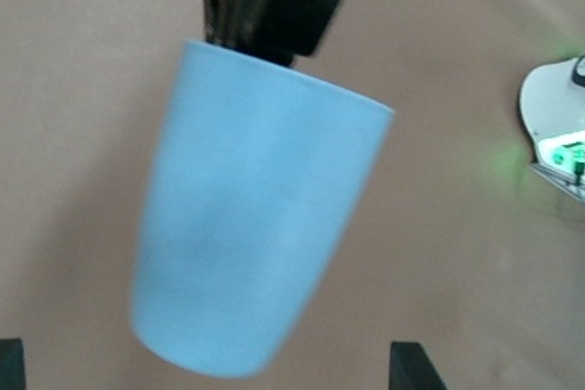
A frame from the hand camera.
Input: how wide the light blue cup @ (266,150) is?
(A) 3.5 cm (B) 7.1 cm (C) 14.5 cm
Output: (B) 7.1 cm
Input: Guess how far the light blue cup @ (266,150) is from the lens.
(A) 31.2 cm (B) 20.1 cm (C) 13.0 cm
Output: (B) 20.1 cm
